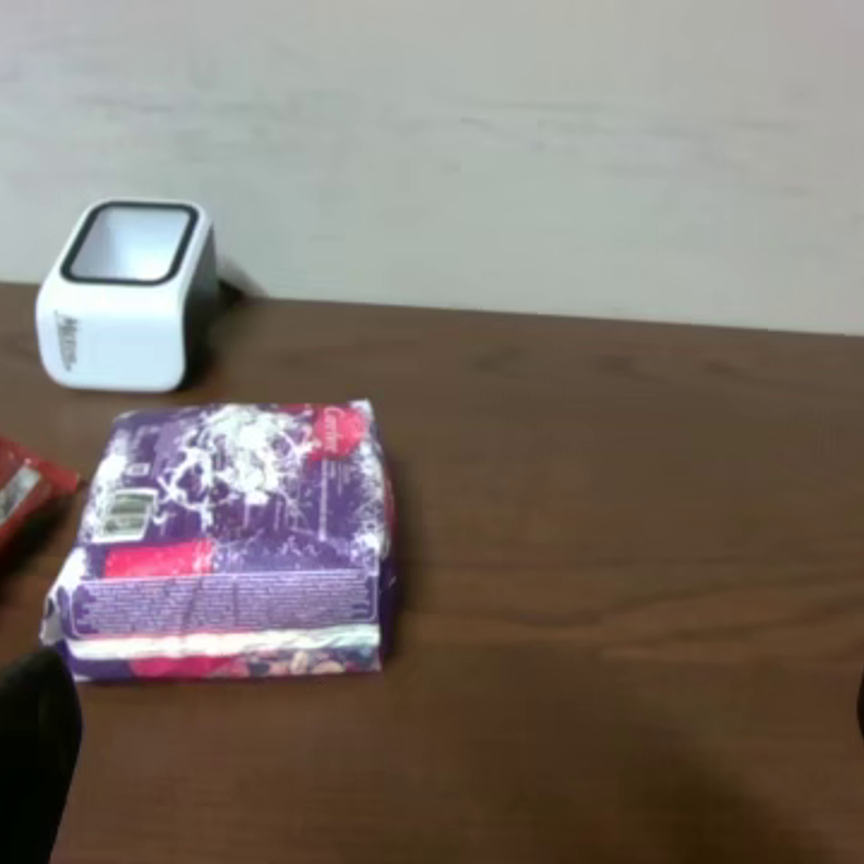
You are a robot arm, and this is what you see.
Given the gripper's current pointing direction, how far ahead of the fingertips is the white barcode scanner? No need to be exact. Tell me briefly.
Around 374mm forward.
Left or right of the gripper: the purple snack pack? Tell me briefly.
Hmm, left.
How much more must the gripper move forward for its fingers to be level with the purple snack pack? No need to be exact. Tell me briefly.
About 151mm along the axis.
